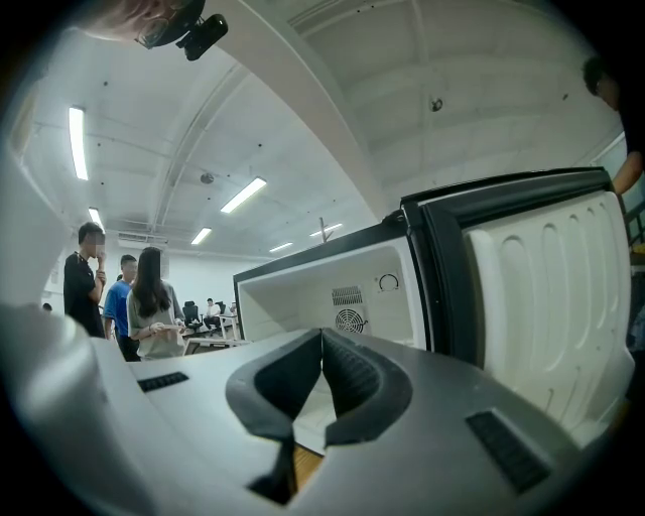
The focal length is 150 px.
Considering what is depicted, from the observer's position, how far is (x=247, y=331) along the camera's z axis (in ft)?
1.068

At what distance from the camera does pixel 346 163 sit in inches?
48.62

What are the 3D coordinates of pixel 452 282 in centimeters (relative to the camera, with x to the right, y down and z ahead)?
(9.1, 1.9, 8.7)

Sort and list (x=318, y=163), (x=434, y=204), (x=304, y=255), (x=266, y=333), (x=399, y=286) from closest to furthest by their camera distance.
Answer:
1. (x=434, y=204)
2. (x=304, y=255)
3. (x=399, y=286)
4. (x=266, y=333)
5. (x=318, y=163)

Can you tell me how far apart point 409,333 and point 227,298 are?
5819 millimetres

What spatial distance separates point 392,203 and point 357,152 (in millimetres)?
3492

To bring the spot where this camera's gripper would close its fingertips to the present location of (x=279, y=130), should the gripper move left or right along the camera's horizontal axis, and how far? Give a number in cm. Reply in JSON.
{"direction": "left", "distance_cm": 68.3}

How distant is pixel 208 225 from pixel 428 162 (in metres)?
6.295

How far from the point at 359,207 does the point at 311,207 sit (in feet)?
5.258

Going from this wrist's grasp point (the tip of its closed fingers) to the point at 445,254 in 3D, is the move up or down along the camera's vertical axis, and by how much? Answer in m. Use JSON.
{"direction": "up", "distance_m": 0.054}

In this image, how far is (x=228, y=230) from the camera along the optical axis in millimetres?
4590

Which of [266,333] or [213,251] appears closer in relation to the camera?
[266,333]

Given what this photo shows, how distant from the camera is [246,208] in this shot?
3.845m

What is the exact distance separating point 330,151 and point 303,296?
44.03 inches

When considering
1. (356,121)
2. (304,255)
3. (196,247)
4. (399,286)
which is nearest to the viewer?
(304,255)

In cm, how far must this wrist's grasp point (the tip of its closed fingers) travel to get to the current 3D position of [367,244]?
10.9

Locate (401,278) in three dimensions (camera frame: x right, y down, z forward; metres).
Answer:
(0.180, 0.053, 0.322)

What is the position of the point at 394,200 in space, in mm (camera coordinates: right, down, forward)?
(2068, -1589, 3995)

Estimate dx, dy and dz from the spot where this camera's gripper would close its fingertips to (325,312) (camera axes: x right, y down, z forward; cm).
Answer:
(1.4, 11.7, 32.4)

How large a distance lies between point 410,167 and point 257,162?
3451mm

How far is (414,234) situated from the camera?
10.8cm

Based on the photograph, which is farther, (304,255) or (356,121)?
(356,121)

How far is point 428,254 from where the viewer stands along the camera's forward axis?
0.101 meters

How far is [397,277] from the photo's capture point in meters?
0.328

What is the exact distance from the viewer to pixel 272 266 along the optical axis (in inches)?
10.54

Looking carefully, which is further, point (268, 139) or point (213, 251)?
point (213, 251)

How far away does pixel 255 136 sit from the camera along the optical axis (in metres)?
1.977
